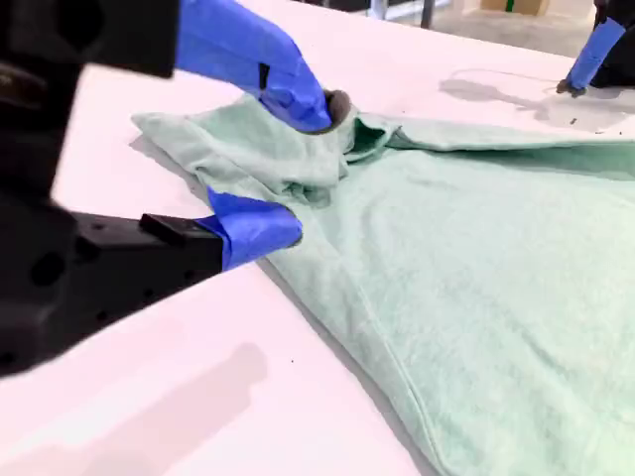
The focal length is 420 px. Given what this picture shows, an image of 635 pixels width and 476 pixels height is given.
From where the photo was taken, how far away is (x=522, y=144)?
0.938ft

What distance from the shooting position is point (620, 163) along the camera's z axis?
0.29m
